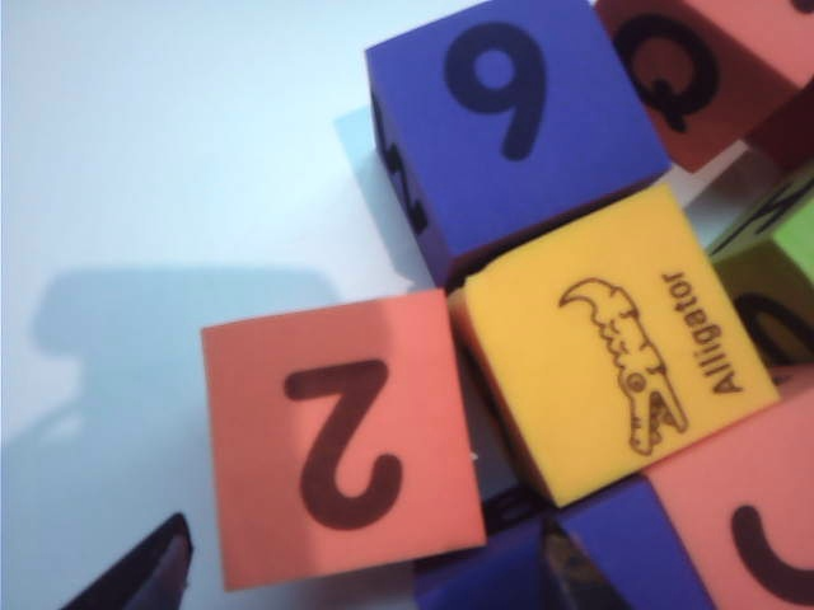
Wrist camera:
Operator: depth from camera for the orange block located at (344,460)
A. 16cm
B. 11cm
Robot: B. 11cm
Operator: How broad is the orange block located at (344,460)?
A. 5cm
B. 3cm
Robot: A. 5cm
